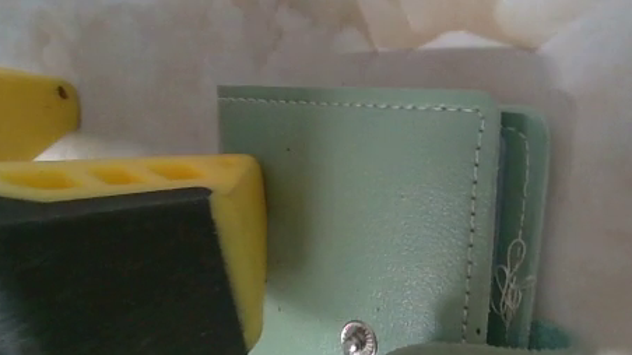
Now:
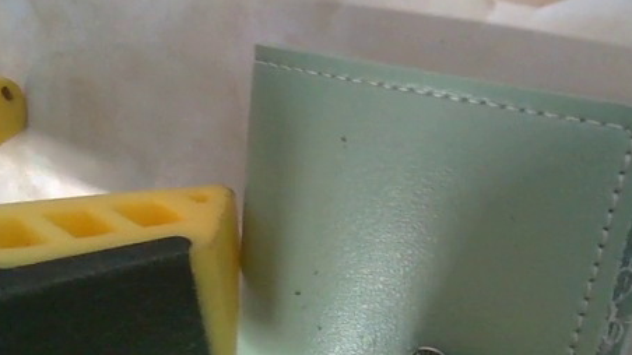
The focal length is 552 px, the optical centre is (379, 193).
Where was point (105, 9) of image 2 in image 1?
[99, 75]
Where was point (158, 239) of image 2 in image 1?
moved
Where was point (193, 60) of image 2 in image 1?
[166, 112]
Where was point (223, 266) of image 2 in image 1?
moved
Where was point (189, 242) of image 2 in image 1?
moved
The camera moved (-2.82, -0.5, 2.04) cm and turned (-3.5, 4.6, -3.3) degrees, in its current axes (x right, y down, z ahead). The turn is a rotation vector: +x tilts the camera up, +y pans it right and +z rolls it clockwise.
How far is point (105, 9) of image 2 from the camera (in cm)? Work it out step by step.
Match in image 1: (99, 75)
Lens distortion: small
With the camera's turn undone = (99, 75) rotated by (3.5, -4.6, 3.3) degrees = (44, 15)
Disparity in x = 44 − 105 = -61 px
Pixels from centre = 44 − 379 = -335 px
Depth = (focal length × move right − pixels from centre × move ahead) ÷ disparity = (552 × (-2.82) − (-335) × 2.04) ÷ (-61) = (-1556.64 − (-683.4)) ÷ (-61) = -873.24 ÷ (-61) = 14.3 cm
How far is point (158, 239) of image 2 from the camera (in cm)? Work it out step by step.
Match in image 1: it moved, so can't triangulate
Estimated depth ≈ 8.2 cm
